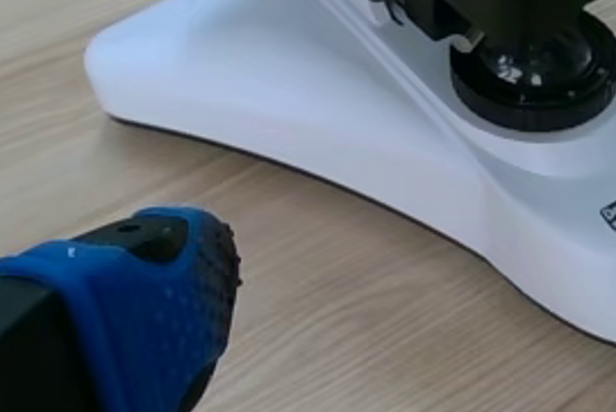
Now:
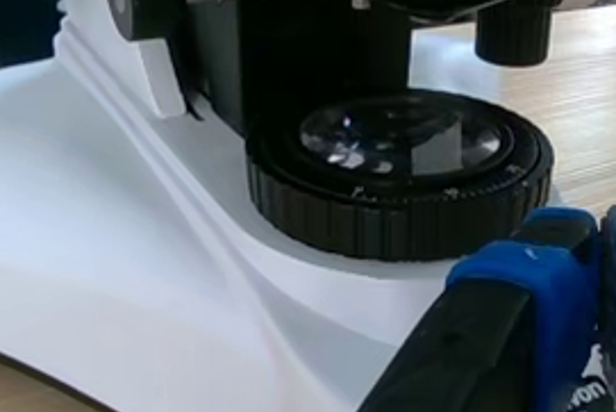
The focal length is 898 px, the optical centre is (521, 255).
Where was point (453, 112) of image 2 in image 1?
[560, 25]
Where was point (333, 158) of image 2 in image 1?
[501, 74]
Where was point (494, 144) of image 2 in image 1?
[589, 54]
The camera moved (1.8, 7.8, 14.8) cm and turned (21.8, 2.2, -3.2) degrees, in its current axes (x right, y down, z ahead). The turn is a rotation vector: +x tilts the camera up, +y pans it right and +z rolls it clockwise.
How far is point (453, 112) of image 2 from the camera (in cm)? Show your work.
In image 1: (560, 25)
Lens distortion: small
Without the rotation = (560, 25) rotated by (-21.8, -2.2, 3.2) degrees = (528, 374)
Disparity in y = 374 - 112 = 262 px
Pixels from centre = 374 - 255 = 119 px
Depth = (focal length * move down - pixels from centre * move ahead) / disparity = (898 * 7.8 - 119 * 14.8) / 262 = (7004.4 - 1761.2) / 262 = 5243.2 / 262 = 20.0 cm
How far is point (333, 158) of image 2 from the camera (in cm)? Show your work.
In image 1: (501, 74)
Lens distortion: small
Without the rotation = (501, 74) rotated by (-21.8, -2.2, 3.2) degrees = (467, 418)
Disparity in y = 418 - 158 = 260 px
Pixels from centre = 418 - 255 = 163 px
Depth = (focal length * move down - pixels from centre * move ahead) / disparity = (898 * 7.8 - 163 * 14.8) / 260 = (7004.4 - 2412.4) / 260 = 4592 / 260 = 17.7 cm
